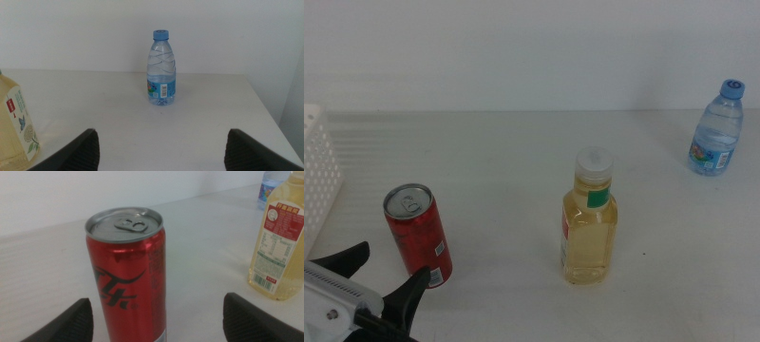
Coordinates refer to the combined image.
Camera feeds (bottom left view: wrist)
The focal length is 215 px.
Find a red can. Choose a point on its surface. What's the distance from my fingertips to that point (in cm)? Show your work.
Where the fingertips would meet: pixel (159, 312), depth ≈ 11.9 cm
Red can: pixel (127, 273), depth ≈ 13.6 cm
Forward = object depth - fingertip depth = 13.6 - 11.9 = 1.7 cm
Right of the fingertips ≈ -2.0 cm
Down from the fingertips ≈ -2.0 cm
Straight-line distance = √(forward² + right² + down²) = √(1.7² + (-2.0)² + (-2.0)²) = 3.3 cm
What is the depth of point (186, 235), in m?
0.449
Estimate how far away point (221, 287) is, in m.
0.308
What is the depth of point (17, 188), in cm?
44.5
